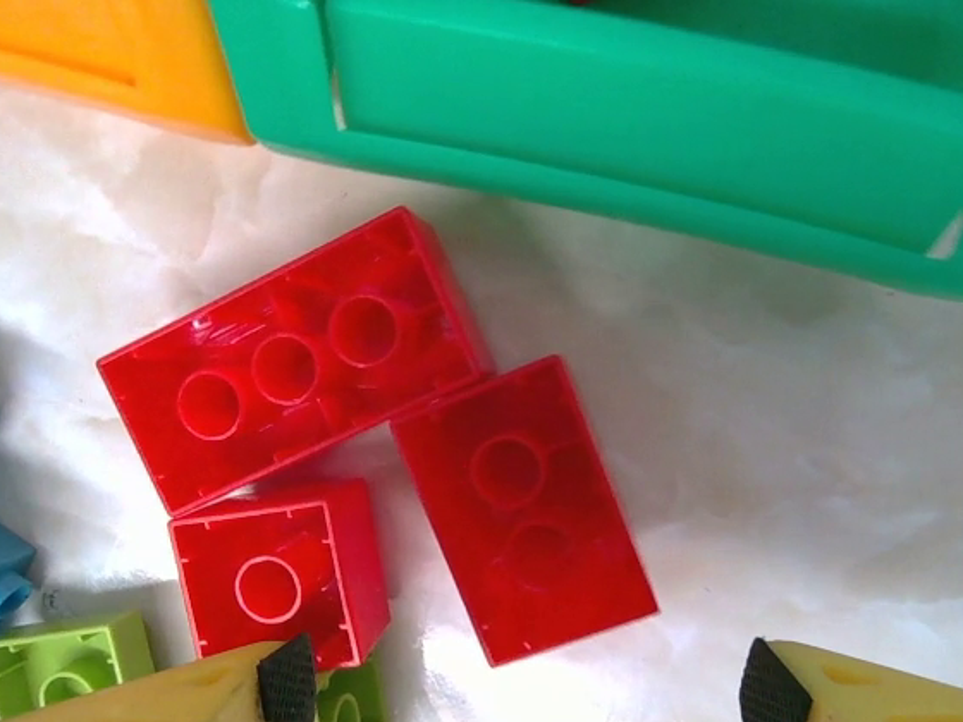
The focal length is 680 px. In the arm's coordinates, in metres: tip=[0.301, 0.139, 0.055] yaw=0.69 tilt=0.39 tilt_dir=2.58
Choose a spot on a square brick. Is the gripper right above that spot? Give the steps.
Square brick: at (279, 585)
Going straight down, the gripper lands at: (542, 609)
Offset right in the image ≈ -0.050 m
Offset up in the image ≈ 0.002 m
Image right, in the arm's axes = (cos(yaw), sin(yaw)) = (cos(0.69), sin(0.69)) = (0.771, 0.637)
Image up, in the arm's axes = (-sin(yaw), cos(yaw)) = (-0.637, 0.771)
Move = offset right · image right + offset up · image up = -0.050 · (0.771, 0.637) + 0.002 · (-0.637, 0.771) = (-0.040, -0.030) m
Goal = tip + move = (0.301, 0.139) + (-0.040, -0.030) = (0.261, 0.109) m
Distance to move = √((-0.040)² + (-0.030)²) = 0.050 m
Lined up (within 0.02 m)? 0.050 ≥ 0.02, so no
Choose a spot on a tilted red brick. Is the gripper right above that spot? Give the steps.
Tilted red brick: at (521, 507)
Going straight down, the gripper lands at: (542, 609)
Offset right in the image ≈ -0.005 m
Offset up in the image ≈ 0.018 m
Image right, in the arm's axes = (cos(yaw), sin(yaw)) = (cos(0.69), sin(0.69)) = (0.771, 0.637)
Image up, in the arm's axes = (-sin(yaw), cos(yaw)) = (-0.637, 0.771)
Move = offset right · image right + offset up · image up = -0.005 · (0.771, 0.637) + 0.018 · (-0.637, 0.771) = (-0.015, 0.011) m
Goal = tip + move = (0.301, 0.139) + (-0.015, 0.011) = (0.286, 0.150) m
Distance to move = √((-0.015)² + 0.011²) = 0.019 m
Lined up (within 0.02 m)? 0.019 < 0.02, so yes
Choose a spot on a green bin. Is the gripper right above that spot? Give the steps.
Green bin: at (659, 122)
Going straight down, the gripper lands at: (542, 609)
Offset right in the image ≈ 0.017 m
Offset up in the image ≈ 0.075 m
Image right, in the arm's axes = (cos(yaw), sin(yaw)) = (cos(0.69), sin(0.69)) = (0.771, 0.637)
Image up, in the arm's axes = (-sin(yaw), cos(yaw)) = (-0.637, 0.771)
Move = offset right · image right + offset up · image up = 0.017 · (0.771, 0.637) + 0.075 · (-0.637, 0.771) = (-0.035, 0.069) m
Goal = tip + move = (0.301, 0.139) + (-0.035, 0.069) = (0.266, 0.208) m
Distance to move = √((-0.035)² + 0.069²) = 0.077 m
Lined up (within 0.02 m)? 0.077 ≥ 0.02, so no
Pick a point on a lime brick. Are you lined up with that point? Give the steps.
Lime brick: at (59, 662)
Going straight down, the gripper lands at: (542, 609)
Offset right in the image ≈ -0.107 m
Offset up in the image ≈ -0.022 m
Image right, in the arm's axes = (cos(yaw), sin(yaw)) = (cos(0.69), sin(0.69)) = (0.771, 0.637)
Image up, in the arm's axes = (-sin(yaw), cos(yaw)) = (-0.637, 0.771)
Move = offset right · image right + offset up · image up = -0.107 · (0.771, 0.637) + (-0.022) · (-0.637, 0.771) = (-0.068, -0.085) m
Goal = tip + move = (0.301, 0.139) + (-0.068, -0.085) = (0.233, 0.054) m
Distance to move = √((-0.068)² + (-0.085)²) = 0.109 m
Lined up (within 0.02 m)? 0.109 ≥ 0.02, so no
